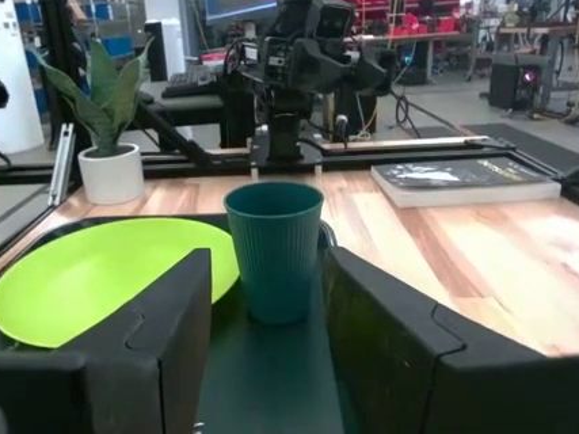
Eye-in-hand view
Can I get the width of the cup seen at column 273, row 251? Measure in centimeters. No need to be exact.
The cup seen at column 273, row 251 measures 6 cm across.

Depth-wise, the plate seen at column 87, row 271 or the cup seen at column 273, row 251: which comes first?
Of the plate seen at column 87, row 271 and the cup seen at column 273, row 251, nearest the camera position is the cup.

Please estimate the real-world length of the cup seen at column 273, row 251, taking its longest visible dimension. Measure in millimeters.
The span of the cup seen at column 273, row 251 along its longest direction is 124 mm.

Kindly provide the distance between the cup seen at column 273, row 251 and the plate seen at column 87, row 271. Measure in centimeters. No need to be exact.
The 3D distance between the cup seen at column 273, row 251 and the plate seen at column 87, row 271 comes to 24 cm.

